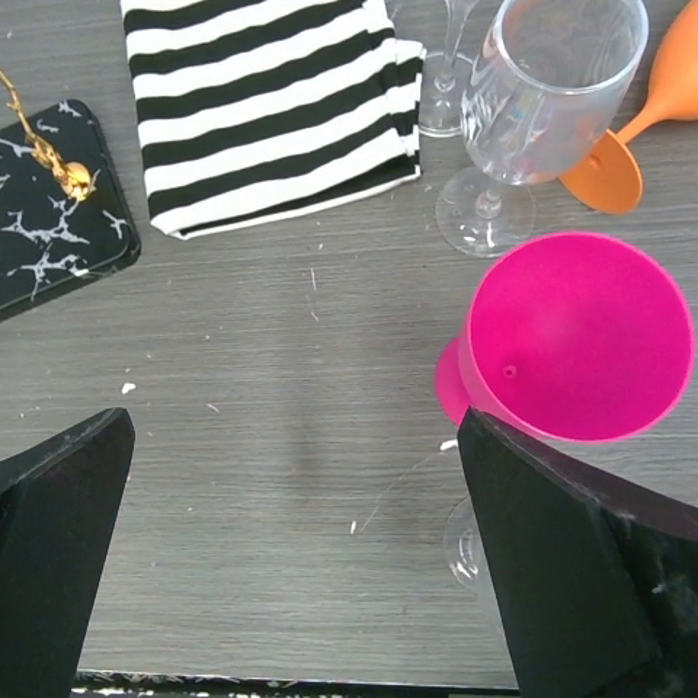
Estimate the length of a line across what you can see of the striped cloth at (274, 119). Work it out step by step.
Actual span ≈ 20.6 cm
Opposite edges: (138, 119), (416, 119)
Span in pixels = 416 − 138 = 278 px
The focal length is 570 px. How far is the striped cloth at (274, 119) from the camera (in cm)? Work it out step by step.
Depth = focal length × actual span / span in pixels = 570 × 20.6 / 278 = 42.2 cm
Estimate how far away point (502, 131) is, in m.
0.251
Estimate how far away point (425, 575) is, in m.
0.363
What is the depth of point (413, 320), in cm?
39.1
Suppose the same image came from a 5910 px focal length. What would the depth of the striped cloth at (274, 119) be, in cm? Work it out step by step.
Depth = focal length × actual span / span in pixels = 5910 × 20.6 / 278 = 437.9 cm
